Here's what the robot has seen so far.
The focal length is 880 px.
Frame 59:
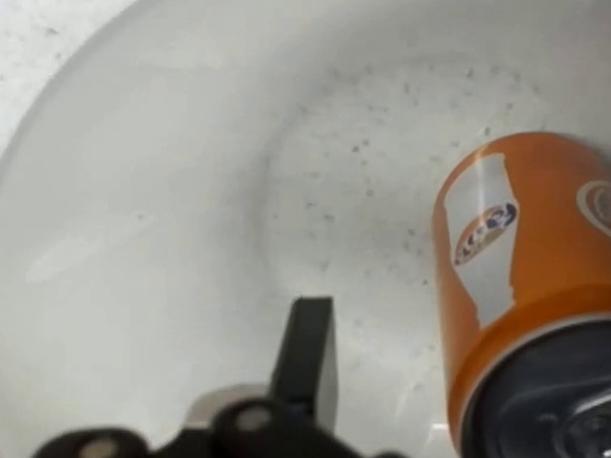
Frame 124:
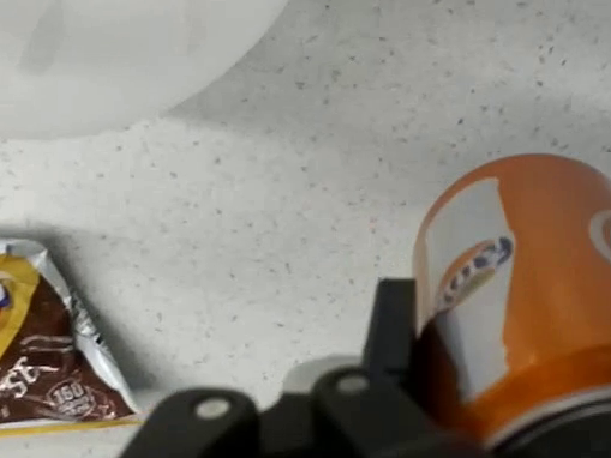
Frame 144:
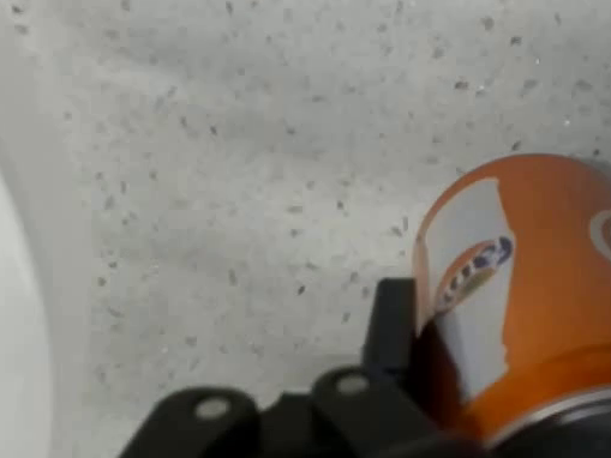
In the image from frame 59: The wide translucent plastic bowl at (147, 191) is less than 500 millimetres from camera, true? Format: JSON {"result": true}
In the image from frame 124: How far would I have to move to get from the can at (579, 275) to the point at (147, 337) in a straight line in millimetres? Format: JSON {"result_mm": 321}
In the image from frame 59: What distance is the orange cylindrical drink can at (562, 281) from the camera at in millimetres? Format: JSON {"result_mm": 165}
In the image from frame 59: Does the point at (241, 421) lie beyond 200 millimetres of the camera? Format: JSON {"result": false}
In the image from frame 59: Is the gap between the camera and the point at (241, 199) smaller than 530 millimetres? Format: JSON {"result": true}
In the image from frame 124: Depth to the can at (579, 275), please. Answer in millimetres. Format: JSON {"result_mm": 141}
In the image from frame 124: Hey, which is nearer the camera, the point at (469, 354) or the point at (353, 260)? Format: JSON {"result": "point at (469, 354)"}
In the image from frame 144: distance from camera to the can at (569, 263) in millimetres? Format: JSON {"result_mm": 146}
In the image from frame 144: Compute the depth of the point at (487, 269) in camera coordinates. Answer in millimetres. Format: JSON {"result_mm": 155}
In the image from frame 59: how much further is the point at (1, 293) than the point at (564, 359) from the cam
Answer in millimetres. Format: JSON {"result_mm": 33}
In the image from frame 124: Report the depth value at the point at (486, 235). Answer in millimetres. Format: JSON {"result_mm": 164}
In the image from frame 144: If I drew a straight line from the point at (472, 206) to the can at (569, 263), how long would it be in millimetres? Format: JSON {"result_mm": 39}
